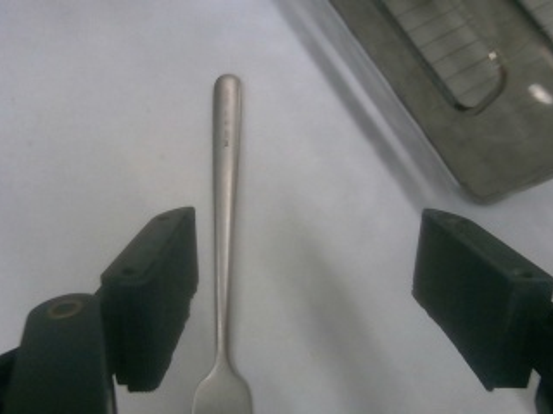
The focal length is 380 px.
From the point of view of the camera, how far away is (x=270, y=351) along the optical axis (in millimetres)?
153

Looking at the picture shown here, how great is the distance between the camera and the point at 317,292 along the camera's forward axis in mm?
159

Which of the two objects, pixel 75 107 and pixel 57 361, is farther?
pixel 75 107

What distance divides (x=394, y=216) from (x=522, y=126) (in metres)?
0.061

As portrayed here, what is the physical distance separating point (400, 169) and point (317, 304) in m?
0.071

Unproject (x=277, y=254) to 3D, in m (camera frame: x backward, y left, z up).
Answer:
(-0.163, 0.000, -0.021)

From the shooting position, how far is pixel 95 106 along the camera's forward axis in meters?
0.178

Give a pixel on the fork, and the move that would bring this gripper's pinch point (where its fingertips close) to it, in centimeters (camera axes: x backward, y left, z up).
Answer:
(225,214), offset (-5.3, 3.0, 0.3)

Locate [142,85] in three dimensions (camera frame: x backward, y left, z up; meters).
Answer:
(-0.181, 0.065, 0.059)

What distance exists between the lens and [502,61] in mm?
113

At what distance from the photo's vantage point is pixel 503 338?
0.068 metres

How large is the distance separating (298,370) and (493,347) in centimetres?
9.6

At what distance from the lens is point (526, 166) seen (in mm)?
128

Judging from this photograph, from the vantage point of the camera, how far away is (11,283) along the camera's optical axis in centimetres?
15.9

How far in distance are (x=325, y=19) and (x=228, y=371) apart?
0.562 ft

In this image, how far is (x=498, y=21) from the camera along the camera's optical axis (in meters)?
0.107

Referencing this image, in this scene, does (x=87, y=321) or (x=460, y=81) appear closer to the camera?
(x=87, y=321)

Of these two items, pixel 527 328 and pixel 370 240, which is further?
pixel 370 240
